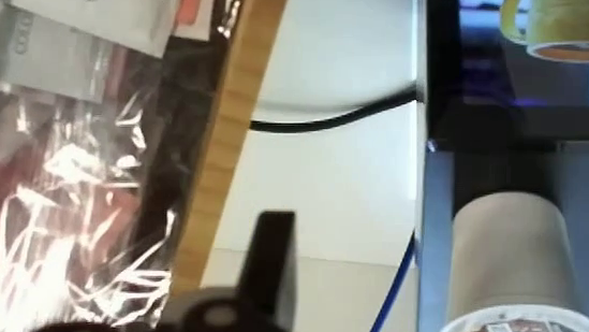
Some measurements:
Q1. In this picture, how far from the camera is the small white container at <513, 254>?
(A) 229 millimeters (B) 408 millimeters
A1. (A) 229 millimeters

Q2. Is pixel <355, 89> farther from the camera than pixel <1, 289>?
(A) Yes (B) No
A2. (A) Yes

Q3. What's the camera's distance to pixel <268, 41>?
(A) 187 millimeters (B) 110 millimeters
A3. (A) 187 millimeters

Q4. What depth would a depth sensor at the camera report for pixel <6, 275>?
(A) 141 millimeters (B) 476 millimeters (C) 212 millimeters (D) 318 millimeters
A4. (C) 212 millimeters

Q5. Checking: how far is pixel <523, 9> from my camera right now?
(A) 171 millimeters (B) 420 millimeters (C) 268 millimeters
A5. (C) 268 millimeters

